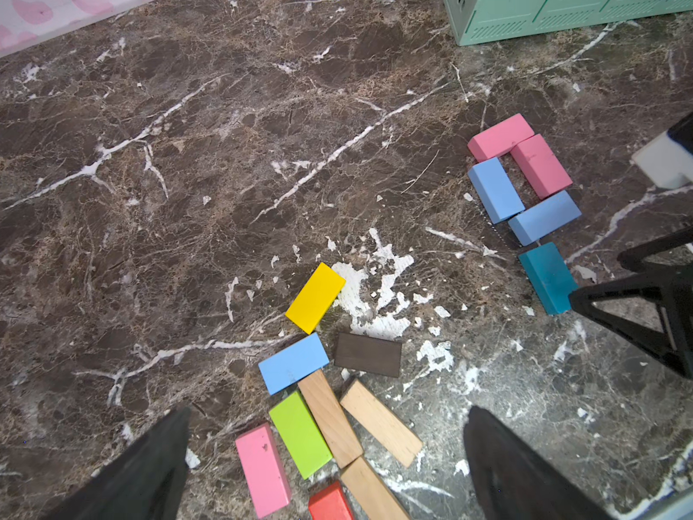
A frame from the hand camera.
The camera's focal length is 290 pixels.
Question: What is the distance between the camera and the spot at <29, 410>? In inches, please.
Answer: It's 10.2 in away.

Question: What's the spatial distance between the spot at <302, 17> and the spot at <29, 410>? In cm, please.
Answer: Around 50.7 cm.

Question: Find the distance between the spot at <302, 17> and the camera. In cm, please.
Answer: I'd estimate 37.2 cm.

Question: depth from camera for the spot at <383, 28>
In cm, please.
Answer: Estimated at 37.2 cm.

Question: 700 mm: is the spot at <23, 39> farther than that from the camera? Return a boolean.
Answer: false

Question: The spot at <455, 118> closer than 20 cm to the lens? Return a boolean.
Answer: false

